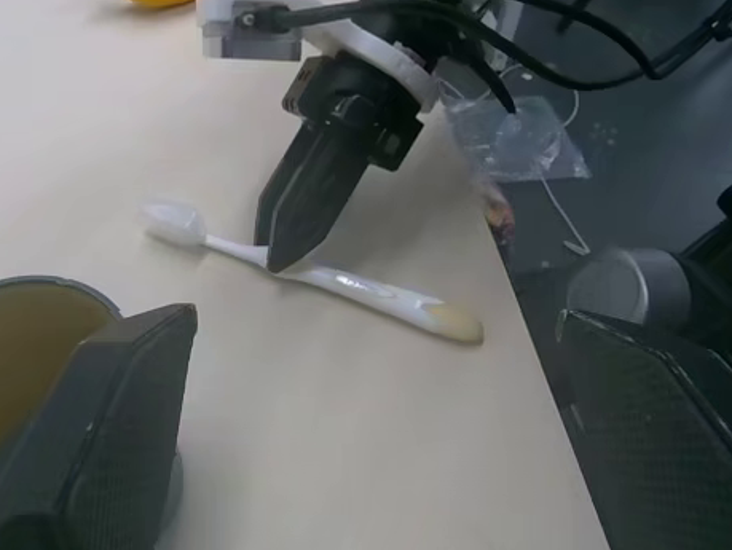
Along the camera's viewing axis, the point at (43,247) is 32 centimeters out.
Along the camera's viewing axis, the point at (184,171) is 35 centimeters out.
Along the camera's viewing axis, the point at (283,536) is 24 centimeters out.
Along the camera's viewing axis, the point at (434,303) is 30 centimeters out.
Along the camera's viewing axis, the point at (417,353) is 28 centimeters out.
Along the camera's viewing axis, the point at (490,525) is 24 centimeters out.
